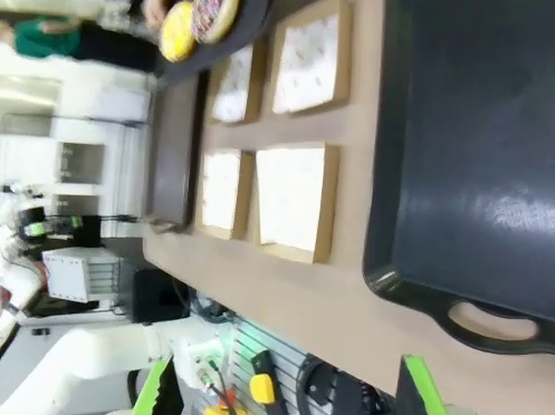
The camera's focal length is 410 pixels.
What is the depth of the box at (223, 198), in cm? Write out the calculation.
Physical size ≈ 14.7 cm
Edge pixels: (219, 237), (229, 150)
Size in pixels = √((229 - 219)² + (237 - 150)²) = 88 px
Depth = focal length × physical size / size in pixels = 410 × 14.7 / 88 = 68.5 cm
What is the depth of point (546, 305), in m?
0.278
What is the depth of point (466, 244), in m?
0.341
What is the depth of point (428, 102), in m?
0.364
